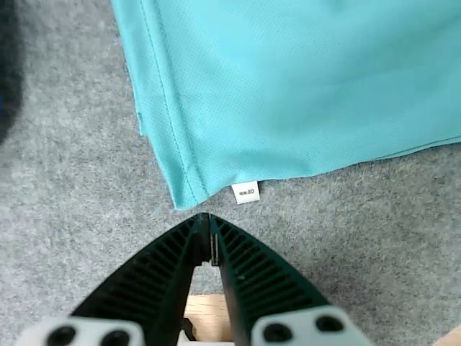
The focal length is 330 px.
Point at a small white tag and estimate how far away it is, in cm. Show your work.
Location: (245, 191)
Endpoints: (235, 194), (257, 190)
Size in pixels = √((257 − 235)² + (194 − 190)²) = 22 px
Physical size ≈ 1.4 cm
Distance from the camera = focal length × physical size ÷ size in pixels = 330 × 1.4 ÷ 22 = 21.0 cm
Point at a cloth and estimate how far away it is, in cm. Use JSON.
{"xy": [271, 89], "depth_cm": 17.0}
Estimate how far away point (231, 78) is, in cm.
16.7
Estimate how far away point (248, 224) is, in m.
0.202
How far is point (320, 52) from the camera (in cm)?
16.2
